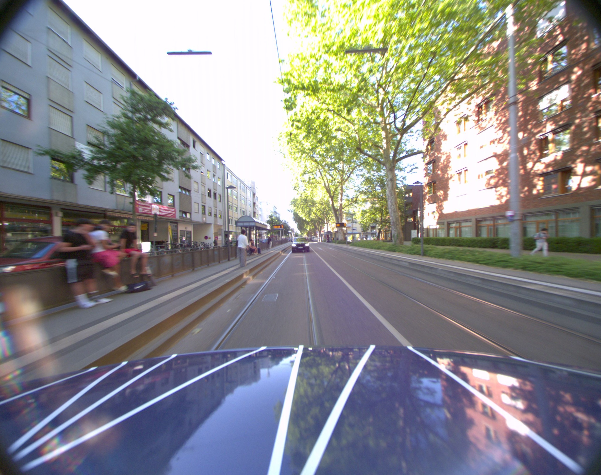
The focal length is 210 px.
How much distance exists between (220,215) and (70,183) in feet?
77.2

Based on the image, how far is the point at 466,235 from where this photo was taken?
81.2ft

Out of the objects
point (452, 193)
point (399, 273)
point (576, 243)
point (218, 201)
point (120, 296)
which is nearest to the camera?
point (120, 296)

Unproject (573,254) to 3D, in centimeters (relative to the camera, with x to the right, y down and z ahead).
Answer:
(1733, 91, 1347)

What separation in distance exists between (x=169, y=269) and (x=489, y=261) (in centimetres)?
1218

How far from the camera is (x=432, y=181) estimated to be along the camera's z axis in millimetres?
30607

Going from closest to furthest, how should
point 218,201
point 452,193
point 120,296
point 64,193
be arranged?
1. point 120,296
2. point 64,193
3. point 452,193
4. point 218,201

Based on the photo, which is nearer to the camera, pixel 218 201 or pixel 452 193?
pixel 452 193

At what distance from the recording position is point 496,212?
20635 mm

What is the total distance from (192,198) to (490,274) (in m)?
28.5

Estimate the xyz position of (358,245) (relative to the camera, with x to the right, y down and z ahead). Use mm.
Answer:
(7443, 670, 27675)

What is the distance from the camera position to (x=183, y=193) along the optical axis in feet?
80.5

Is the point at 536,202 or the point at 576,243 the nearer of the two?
the point at 576,243

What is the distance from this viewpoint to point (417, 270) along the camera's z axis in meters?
9.00

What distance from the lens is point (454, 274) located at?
7.30 m

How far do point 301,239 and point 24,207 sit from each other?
19821 millimetres

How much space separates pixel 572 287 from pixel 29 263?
16188mm

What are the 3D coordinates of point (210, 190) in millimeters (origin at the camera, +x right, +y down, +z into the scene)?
(-13910, -7444, 32057)

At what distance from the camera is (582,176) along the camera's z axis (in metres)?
14.2

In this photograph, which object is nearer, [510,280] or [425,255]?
[510,280]

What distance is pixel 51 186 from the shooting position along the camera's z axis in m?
11.6

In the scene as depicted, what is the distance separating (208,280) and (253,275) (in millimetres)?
1881

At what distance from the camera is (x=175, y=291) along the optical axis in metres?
5.75
